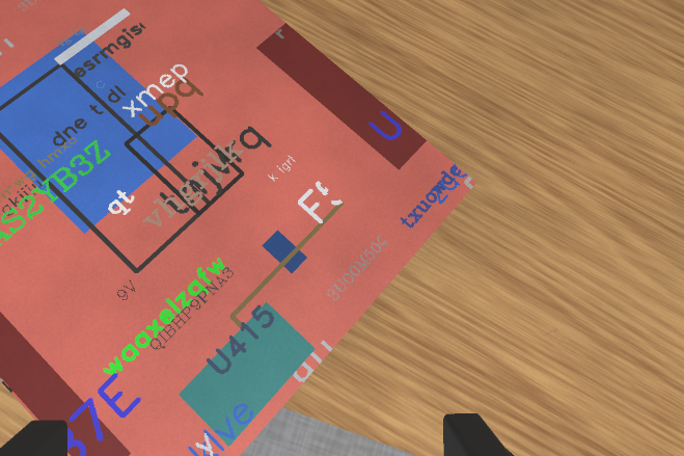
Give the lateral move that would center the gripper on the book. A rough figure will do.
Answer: 0.05 m to the left, approximately.
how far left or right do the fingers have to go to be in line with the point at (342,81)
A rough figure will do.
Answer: Estimate: 0.03 m to the right.
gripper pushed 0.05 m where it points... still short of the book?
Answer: Yes.
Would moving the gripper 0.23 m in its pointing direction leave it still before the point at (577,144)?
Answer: No.
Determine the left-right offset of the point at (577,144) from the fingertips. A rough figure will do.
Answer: Just about 0.13 m to the right.
